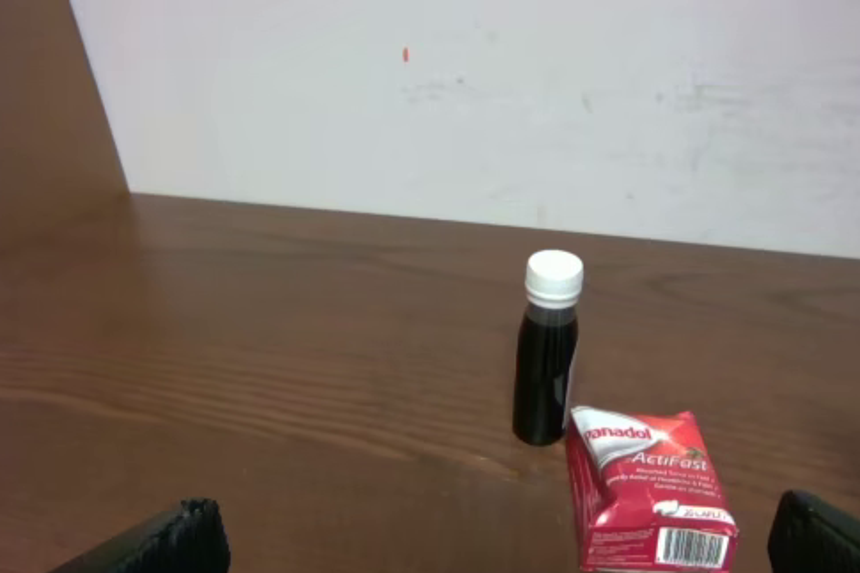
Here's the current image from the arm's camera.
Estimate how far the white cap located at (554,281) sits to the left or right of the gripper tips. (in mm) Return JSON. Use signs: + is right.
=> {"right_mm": 36}
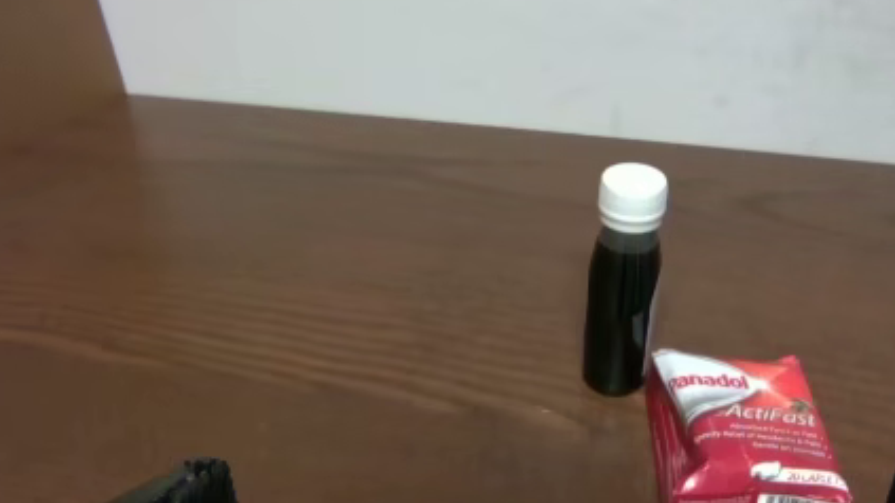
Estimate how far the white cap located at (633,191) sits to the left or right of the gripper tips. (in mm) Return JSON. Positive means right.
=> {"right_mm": 38}
